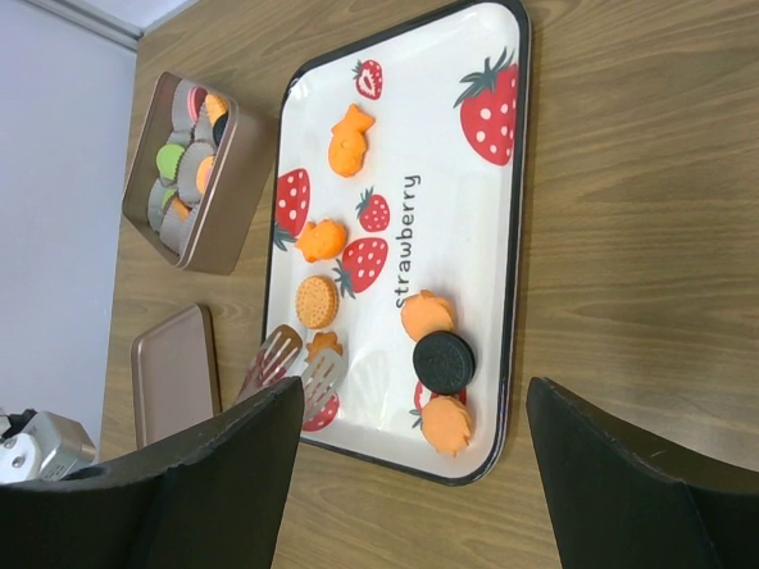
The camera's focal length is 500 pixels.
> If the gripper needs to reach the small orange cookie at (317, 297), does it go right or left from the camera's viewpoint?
Left
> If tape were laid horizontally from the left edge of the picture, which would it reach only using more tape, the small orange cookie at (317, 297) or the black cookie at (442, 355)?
The black cookie
